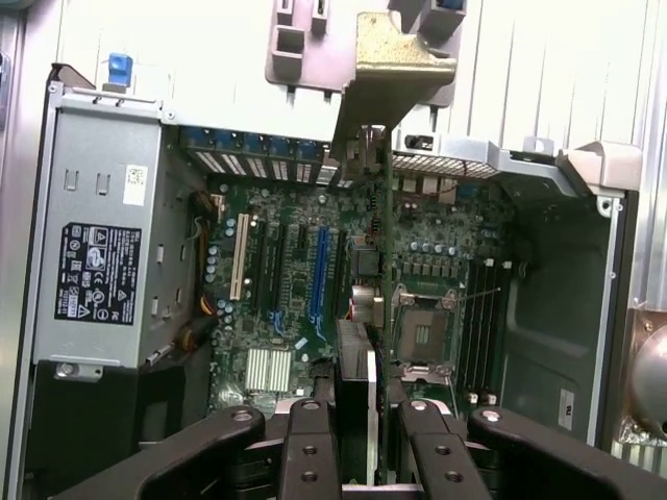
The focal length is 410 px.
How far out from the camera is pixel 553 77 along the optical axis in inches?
18.42

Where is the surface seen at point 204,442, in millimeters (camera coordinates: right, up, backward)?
(-28, -41, -89)

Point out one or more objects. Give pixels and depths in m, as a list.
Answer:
- gpu [355, 385]: 0.119 m
- power supply [103, 156]: 0.266 m
- motherboard [280, 270]: 0.418 m
- black sticker [99, 274]: 0.266 m

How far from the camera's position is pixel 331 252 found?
42.4cm

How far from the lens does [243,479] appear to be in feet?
0.315

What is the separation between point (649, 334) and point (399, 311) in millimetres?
309

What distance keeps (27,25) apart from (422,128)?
42.7 cm

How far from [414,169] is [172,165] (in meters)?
0.216

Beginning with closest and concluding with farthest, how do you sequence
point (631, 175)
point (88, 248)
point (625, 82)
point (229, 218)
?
point (88, 248)
point (631, 175)
point (229, 218)
point (625, 82)

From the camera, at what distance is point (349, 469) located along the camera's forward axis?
0.381ft

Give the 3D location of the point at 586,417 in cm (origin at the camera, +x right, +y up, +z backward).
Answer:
(19.0, -12.2, -30.4)

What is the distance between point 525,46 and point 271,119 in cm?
35.8

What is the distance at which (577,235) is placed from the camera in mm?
336

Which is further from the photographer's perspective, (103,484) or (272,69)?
(272,69)

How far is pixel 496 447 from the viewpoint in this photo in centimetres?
9.7

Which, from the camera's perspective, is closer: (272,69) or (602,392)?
(602,392)

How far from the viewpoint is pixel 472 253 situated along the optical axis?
0.439m

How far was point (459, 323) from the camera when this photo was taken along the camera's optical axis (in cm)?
43.8
